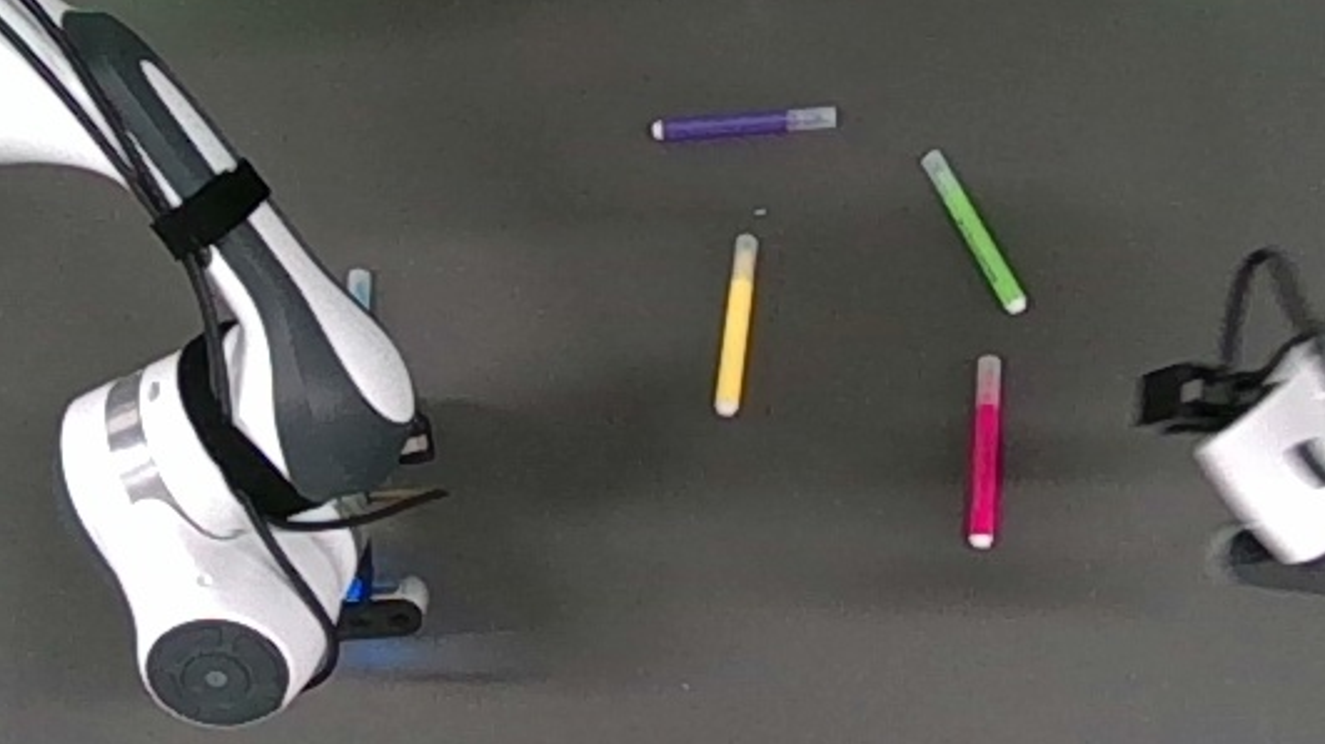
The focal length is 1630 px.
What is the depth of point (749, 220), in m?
1.152
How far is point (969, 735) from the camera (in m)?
1.023
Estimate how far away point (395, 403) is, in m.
0.777
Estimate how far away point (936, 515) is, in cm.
107.3
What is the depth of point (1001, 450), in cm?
108.0
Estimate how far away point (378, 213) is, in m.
1.170
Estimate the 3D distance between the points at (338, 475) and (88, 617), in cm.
39.2
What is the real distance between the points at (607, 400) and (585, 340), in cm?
4.7
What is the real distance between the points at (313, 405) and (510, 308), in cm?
40.4
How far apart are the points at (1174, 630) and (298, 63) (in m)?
0.735
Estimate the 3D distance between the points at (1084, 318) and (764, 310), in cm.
21.9
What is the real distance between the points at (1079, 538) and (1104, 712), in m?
0.114
